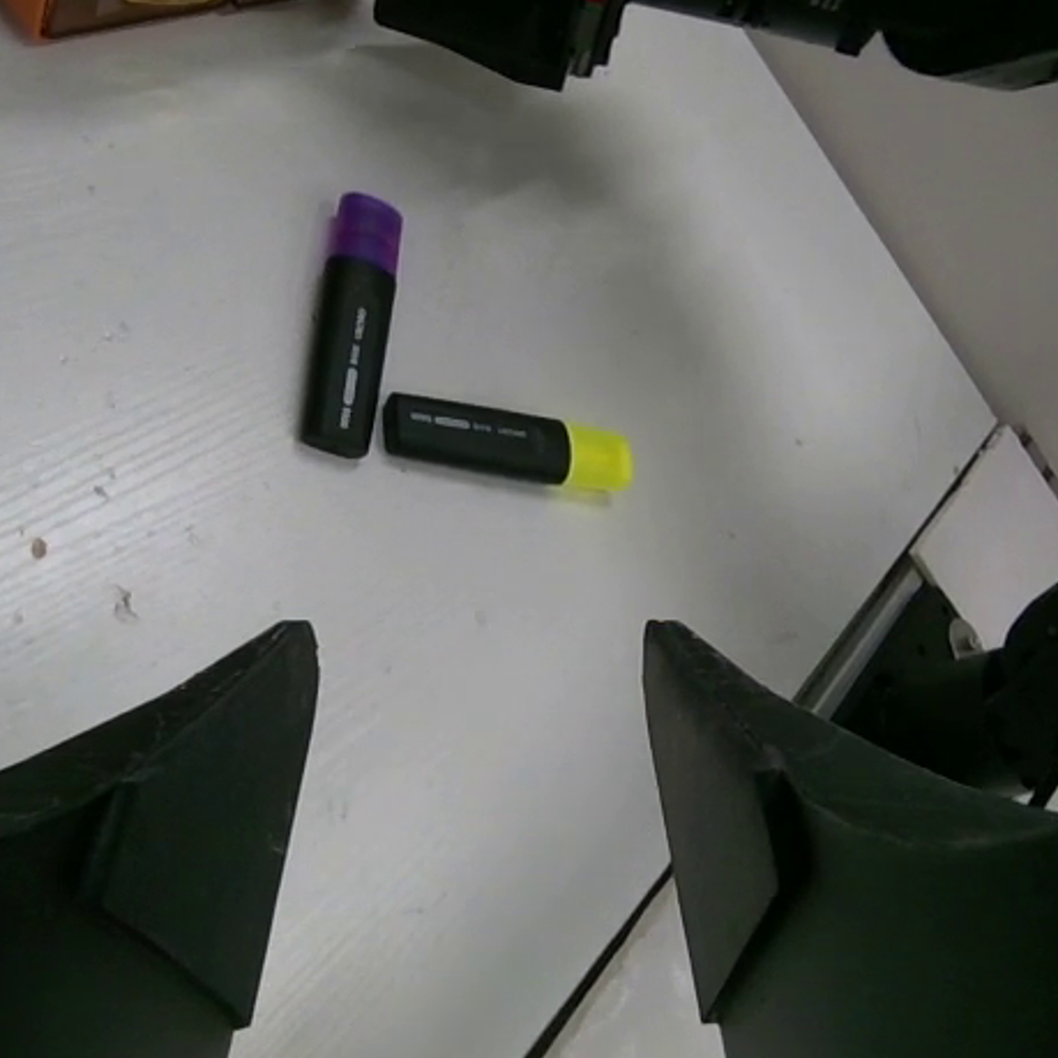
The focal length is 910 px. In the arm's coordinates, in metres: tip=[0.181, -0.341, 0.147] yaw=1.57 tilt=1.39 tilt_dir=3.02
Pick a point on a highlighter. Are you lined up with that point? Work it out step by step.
Highlighter: at (448, 434)
Spot straight below the gripper: (222, 784)
Offset right in the image ≈ 0.061 m
Offset up in the image ≈ 0.129 m
Image right, in the arm's axes = (cos(yaw), sin(yaw)) = (cos(1.57), sin(1.57)) = (0.001, 1.000)
Image up, in the arm's axes = (-sin(yaw), cos(yaw)) = (-1.000, 0.001)
Move = offset right · image right + offset up · image up = 0.061 · (0.001, 1.000) + 0.129 · (-1.000, 0.001) = (-0.129, 0.061) m
New position = tip + move = (0.181, -0.341) + (-0.129, 0.061) = (0.052, -0.280) m
Length of the move = √((-0.129)² + 0.061²) = 0.143 m
Lined up (within 0.02 m)? 0.143 ≥ 0.02, so no
